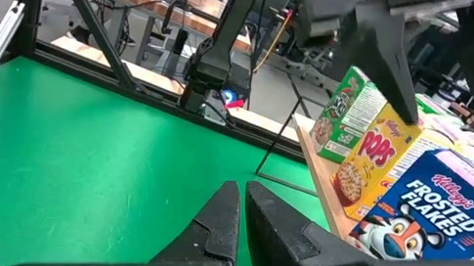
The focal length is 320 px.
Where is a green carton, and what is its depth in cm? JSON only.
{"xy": [358, 102], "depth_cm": 41.1}
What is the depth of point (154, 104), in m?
0.688
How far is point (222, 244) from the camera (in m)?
0.064
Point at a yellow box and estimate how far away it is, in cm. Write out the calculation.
Pixel: (394, 142)
Opposite edges: (336, 191), (429, 118)
Apparent size = sqrt((429 - 336)^2 + (191 - 118)^2) = 118 px
True size ≈ 12.7 cm
Depth = focal length * true size / apparent size = 320 * 12.7 / 118 = 34.4 cm
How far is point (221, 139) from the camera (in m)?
0.695
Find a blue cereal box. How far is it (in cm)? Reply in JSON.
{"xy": [447, 215], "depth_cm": 22.5}
